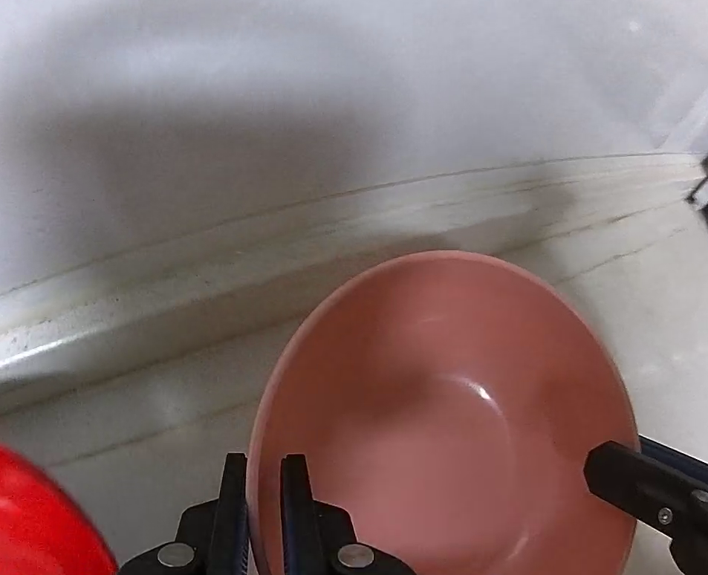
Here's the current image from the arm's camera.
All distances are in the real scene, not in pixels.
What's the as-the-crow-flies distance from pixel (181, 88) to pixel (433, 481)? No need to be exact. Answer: 14 centimetres
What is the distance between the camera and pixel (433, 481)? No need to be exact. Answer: 14 centimetres
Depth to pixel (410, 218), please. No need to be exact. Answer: 19 centimetres
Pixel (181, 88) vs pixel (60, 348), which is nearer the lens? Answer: pixel (181, 88)
